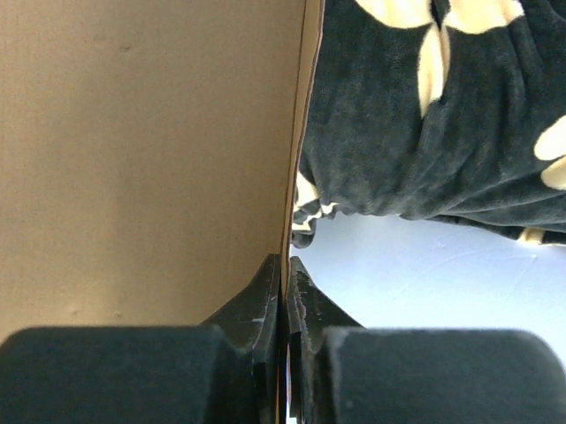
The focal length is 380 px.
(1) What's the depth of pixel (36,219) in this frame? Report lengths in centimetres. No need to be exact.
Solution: Pixel (36,219) sits about 17cm away.
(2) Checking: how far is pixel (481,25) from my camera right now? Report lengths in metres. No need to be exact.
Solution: Maybe 0.34m.
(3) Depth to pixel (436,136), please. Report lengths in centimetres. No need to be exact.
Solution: The camera is 37cm from pixel (436,136).
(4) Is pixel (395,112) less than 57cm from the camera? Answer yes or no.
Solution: Yes
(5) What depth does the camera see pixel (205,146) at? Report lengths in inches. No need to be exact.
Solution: I'd say 6in.
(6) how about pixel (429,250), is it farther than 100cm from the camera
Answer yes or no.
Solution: No
